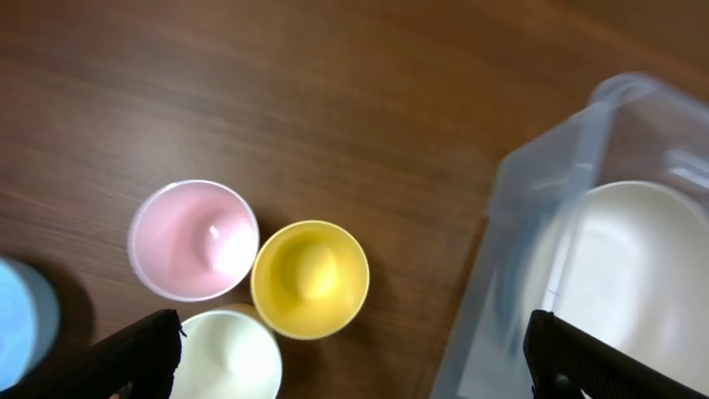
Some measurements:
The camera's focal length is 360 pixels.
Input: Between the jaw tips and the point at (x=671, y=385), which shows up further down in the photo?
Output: the point at (x=671, y=385)
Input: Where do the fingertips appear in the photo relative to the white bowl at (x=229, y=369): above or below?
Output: above
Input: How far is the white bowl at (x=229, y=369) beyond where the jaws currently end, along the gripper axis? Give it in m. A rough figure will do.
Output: 0.13
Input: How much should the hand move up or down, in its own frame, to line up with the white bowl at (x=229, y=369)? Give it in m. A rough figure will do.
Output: down: 0.18
